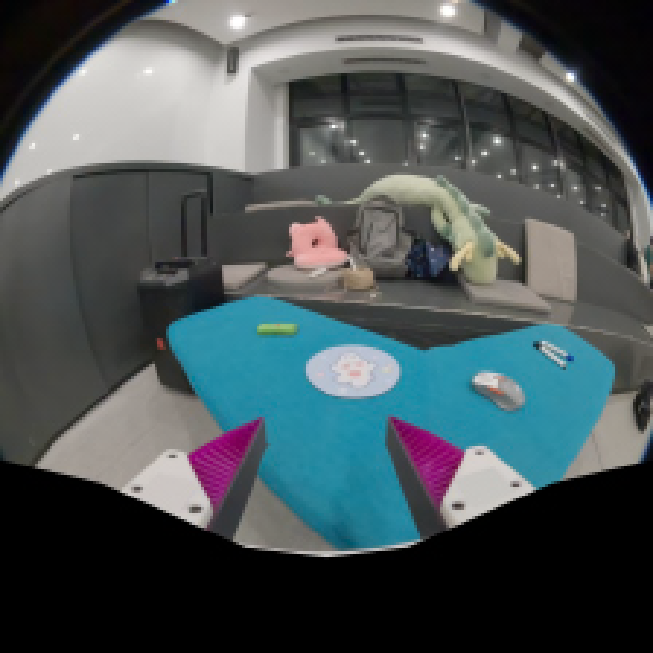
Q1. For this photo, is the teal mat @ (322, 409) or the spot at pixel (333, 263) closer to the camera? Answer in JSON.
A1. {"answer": "teal mat @ (322, 409)"}

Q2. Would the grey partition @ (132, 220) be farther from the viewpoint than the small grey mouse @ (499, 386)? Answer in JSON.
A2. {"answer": true}

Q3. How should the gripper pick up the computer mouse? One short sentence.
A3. Grip it gently by its sides and lift it straight up.

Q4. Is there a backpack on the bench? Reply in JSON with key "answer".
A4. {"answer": "yes"}

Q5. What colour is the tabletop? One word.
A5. Blue

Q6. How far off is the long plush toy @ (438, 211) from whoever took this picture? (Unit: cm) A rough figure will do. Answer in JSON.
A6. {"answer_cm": 120}

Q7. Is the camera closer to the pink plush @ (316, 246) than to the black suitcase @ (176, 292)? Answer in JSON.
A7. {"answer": false}

